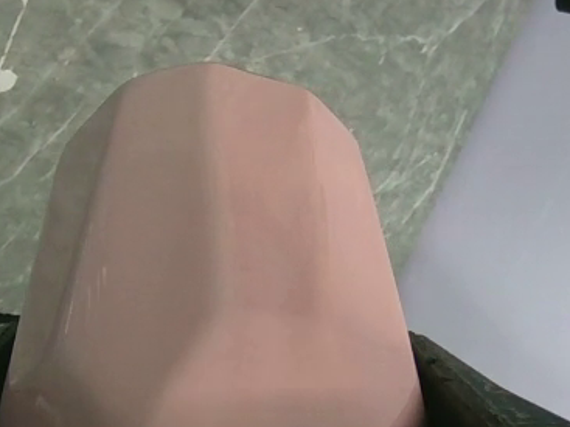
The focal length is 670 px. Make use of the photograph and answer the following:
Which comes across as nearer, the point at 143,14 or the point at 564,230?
the point at 143,14

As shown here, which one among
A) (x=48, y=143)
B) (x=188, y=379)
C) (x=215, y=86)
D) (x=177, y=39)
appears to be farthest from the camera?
(x=177, y=39)

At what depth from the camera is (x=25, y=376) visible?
9.6 cm

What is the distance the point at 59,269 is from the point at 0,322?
321 millimetres

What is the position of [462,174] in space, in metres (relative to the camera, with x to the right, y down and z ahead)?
(0.229, -0.049, 0.892)

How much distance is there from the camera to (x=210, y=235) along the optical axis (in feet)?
0.352

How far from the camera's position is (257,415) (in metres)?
0.088

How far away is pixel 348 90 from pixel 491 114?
1.179 ft

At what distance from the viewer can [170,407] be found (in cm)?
8.5

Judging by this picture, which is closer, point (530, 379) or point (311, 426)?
point (311, 426)

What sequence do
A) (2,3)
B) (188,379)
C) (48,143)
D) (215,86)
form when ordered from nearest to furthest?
(188,379)
(215,86)
(2,3)
(48,143)

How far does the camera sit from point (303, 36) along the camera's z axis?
0.520 m

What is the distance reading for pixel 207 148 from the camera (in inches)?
4.93

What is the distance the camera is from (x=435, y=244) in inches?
34.99

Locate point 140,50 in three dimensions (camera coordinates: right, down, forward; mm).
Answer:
(-87, -97, 405)

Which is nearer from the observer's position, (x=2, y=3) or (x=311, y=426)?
(x=311, y=426)

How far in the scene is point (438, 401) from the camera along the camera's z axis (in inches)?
4.50

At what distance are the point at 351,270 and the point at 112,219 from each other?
0.042 meters

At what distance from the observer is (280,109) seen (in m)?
0.146

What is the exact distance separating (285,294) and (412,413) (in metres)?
0.027

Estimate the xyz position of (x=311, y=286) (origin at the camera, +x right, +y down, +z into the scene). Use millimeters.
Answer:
(4, 12, 107)

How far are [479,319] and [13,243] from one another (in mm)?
619
